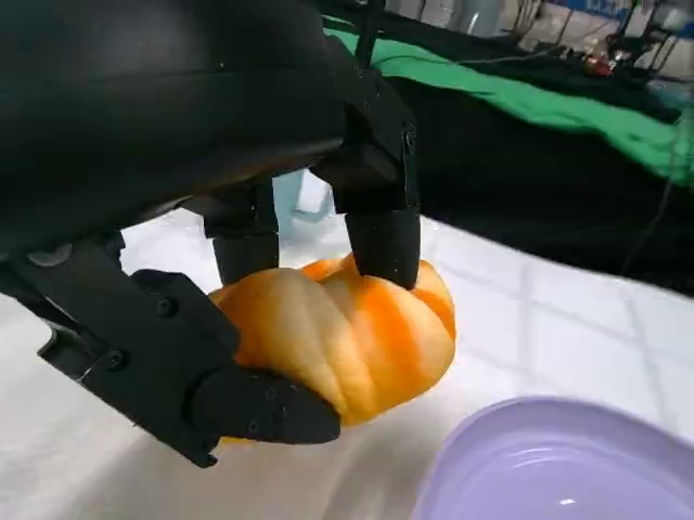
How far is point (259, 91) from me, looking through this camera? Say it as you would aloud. Seventy millimetres.
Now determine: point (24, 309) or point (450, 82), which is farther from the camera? Point (450, 82).
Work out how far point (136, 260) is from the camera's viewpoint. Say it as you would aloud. Two hundred seventy-nine millimetres.
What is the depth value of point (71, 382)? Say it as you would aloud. One hundred ninety-three millimetres.
